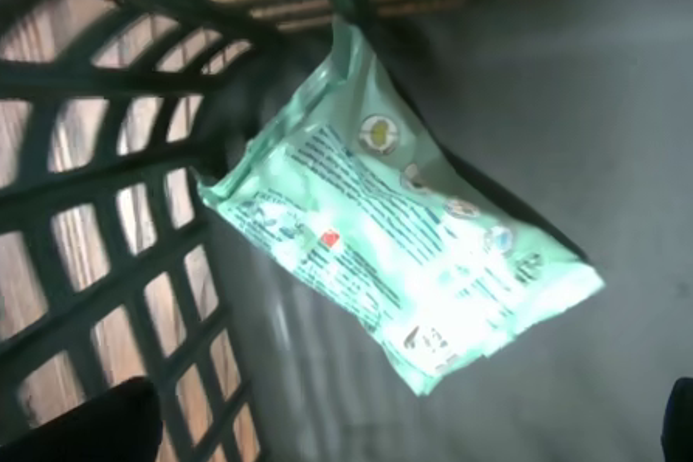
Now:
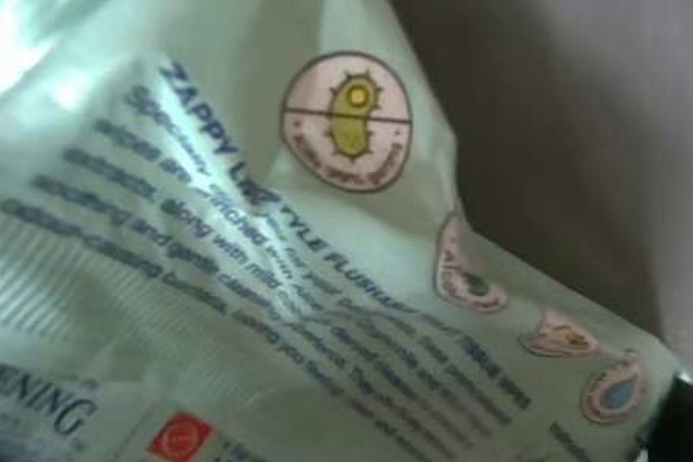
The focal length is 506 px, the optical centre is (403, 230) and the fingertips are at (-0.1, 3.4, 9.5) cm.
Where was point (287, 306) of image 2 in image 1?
[362, 191]
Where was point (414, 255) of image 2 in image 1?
[394, 175]
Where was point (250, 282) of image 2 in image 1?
[350, 182]
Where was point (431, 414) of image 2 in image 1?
[417, 239]
